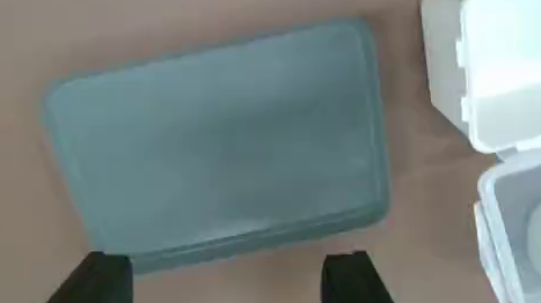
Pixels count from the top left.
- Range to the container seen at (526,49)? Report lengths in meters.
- Roughly 0.479 meters from the viewpoint.
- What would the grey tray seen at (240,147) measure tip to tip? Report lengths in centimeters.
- Around 35.3 centimeters, longest side.
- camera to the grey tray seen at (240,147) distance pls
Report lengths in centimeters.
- It's roughly 49.4 centimeters from the lens.
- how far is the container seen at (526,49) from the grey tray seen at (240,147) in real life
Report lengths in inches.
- Looks like 12.9 inches.
